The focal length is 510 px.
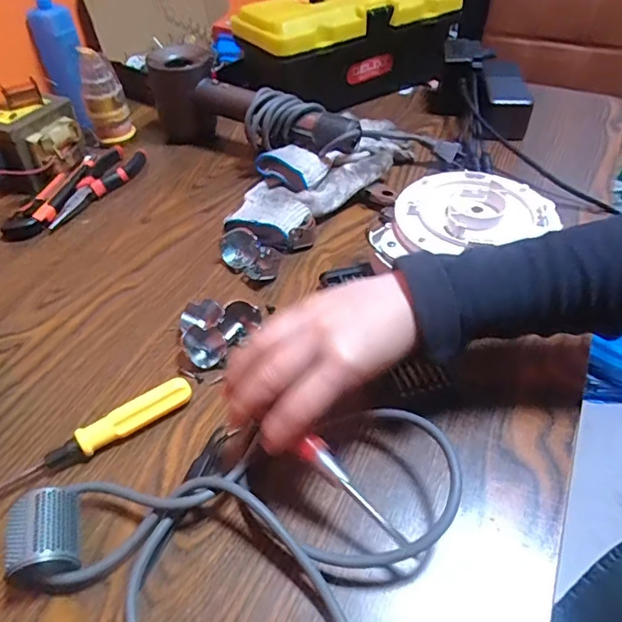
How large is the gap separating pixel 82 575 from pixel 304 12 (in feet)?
2.04

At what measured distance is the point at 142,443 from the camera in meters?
0.36

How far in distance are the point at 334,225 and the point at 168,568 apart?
35.3 centimetres

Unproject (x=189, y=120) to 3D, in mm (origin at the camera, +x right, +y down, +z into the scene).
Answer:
(-150, -236, 636)

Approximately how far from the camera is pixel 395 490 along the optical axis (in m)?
0.34

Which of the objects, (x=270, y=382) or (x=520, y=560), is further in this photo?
(x=520, y=560)

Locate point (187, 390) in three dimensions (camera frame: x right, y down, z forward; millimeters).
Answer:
(-91, 58, 379)

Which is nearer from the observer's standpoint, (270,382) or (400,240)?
(270,382)

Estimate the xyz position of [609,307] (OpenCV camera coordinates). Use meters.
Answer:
(0.181, -0.002, 0.312)

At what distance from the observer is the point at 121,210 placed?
56.1 centimetres

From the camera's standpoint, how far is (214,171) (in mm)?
610

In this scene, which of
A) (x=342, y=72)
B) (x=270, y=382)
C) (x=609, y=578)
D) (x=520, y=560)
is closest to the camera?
(x=270, y=382)

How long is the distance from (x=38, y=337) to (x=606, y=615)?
61.7cm

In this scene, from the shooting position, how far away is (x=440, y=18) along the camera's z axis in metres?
0.68

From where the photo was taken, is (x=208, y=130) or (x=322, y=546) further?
(x=208, y=130)

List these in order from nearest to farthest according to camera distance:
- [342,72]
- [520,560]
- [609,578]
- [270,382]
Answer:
[270,382] → [520,560] → [609,578] → [342,72]

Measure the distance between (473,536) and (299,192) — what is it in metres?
0.36

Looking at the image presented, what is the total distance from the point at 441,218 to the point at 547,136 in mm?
317

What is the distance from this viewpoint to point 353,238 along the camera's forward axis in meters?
0.52

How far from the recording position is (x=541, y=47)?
1211 millimetres

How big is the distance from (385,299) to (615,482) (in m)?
1.05

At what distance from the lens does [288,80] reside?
0.73 metres

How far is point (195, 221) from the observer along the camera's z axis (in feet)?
1.80
